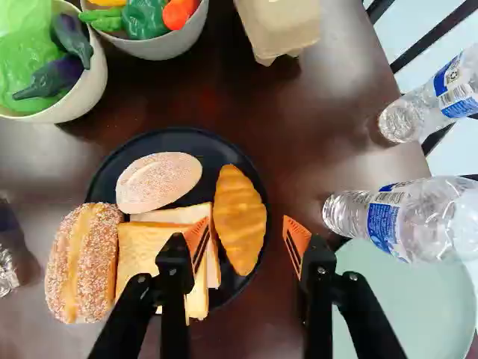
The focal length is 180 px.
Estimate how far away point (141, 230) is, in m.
0.215
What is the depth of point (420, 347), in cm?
24.2
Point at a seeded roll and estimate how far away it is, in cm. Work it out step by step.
Position in the image: (158, 182)
Edges: (116, 197), (199, 162)
Span in pixels = sqrt((199 - 116)^2 + (197 - 162)^2) = 90 px
Real span: about 10.5 cm
Distance = focal length * real span / span in pixels = 180 * 10.5 / 90 = 21.0 cm
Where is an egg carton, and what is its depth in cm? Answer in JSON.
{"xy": [280, 27], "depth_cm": 21.2}
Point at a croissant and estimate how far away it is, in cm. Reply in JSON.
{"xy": [240, 219], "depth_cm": 21.1}
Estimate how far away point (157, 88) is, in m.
0.267
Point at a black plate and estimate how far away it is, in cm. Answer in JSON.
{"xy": [193, 138], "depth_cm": 25.3}
